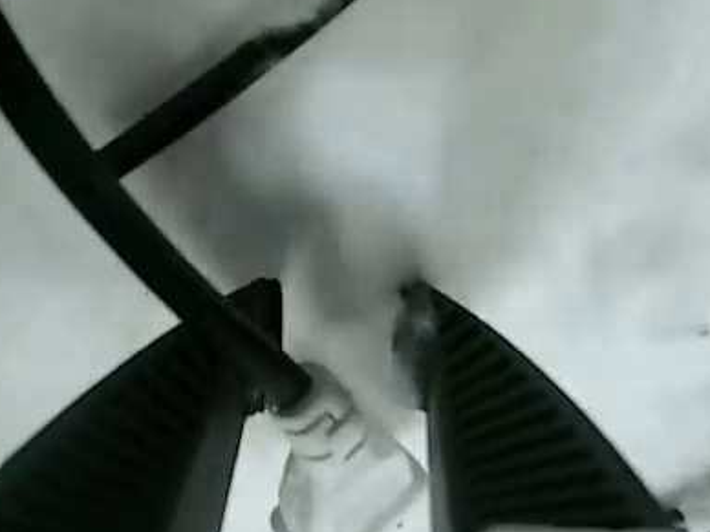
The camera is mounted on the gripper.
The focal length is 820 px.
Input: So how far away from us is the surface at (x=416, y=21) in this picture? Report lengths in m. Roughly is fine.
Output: 0.10 metres.
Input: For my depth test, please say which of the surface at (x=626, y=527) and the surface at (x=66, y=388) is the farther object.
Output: The surface at (x=66, y=388).
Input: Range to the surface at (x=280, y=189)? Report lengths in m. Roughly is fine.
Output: 0.11 metres.
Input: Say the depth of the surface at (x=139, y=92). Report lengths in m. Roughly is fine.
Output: 0.11 metres.
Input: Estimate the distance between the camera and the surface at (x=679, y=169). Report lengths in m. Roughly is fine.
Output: 0.11 metres.
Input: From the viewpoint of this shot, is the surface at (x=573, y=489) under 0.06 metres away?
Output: No.
